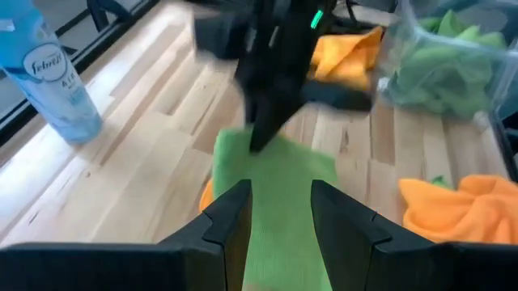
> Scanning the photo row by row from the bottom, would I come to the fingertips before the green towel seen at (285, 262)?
No
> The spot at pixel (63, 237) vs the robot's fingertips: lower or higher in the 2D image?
Lower
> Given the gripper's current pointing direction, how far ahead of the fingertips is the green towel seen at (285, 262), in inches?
4.9 inches
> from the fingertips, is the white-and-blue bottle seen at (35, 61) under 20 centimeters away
No
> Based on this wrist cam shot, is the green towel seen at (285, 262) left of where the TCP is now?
No
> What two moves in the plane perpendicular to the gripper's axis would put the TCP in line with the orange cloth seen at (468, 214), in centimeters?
Right 21.8 centimeters, down 11.1 centimeters
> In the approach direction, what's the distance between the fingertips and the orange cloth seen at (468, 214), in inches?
5.8 inches
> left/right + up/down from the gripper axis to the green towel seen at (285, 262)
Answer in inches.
Right 0.6 inches, down 6.1 inches
